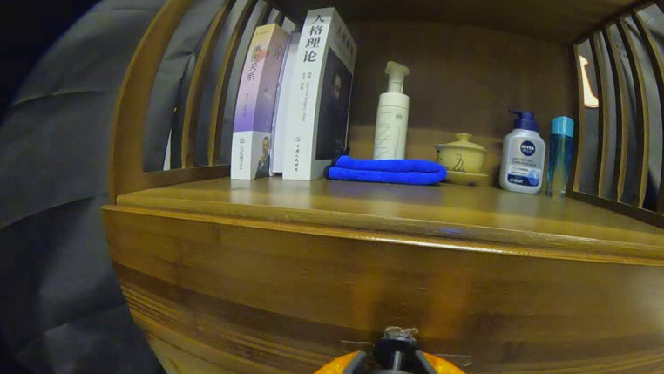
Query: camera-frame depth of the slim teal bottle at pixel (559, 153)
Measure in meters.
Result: Close to 0.311 meters.
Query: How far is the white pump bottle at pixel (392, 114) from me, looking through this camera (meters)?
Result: About 0.374 meters from the camera.
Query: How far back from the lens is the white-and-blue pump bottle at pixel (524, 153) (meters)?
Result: Its depth is about 0.328 meters.
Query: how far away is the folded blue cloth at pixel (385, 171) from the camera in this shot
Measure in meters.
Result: Close to 0.324 meters.
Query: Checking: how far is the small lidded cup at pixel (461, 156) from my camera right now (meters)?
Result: Its depth is about 0.356 meters.
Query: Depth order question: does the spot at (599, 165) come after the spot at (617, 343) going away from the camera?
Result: Yep.
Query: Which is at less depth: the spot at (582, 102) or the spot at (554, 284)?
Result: It's the spot at (554, 284).
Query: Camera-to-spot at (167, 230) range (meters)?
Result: That's 0.176 meters.
